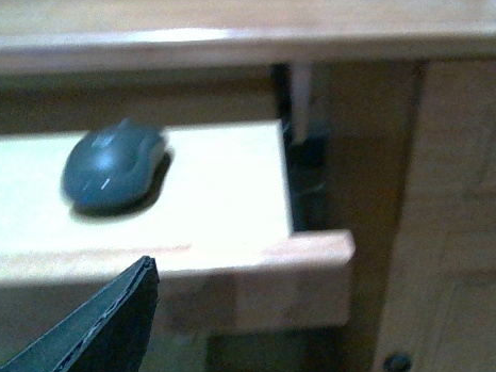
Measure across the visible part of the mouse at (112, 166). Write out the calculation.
Physical size ≈ 5.2 cm
Endpoints: (71, 153), (151, 180)
Size in pixels = √((151 - 71)² + (180 - 153)²) = 84 px
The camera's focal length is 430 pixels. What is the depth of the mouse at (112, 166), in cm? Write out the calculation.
Depth = focal length × physical size / size in pixels = 430 × 5.2 / 84 = 26.6 cm
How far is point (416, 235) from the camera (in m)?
0.477
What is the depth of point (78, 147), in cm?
27.0
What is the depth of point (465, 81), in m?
0.379
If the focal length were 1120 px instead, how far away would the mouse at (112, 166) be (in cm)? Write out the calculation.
Depth = focal length × physical size / size in pixels = 1120 × 5.2 / 84 = 69.3 cm
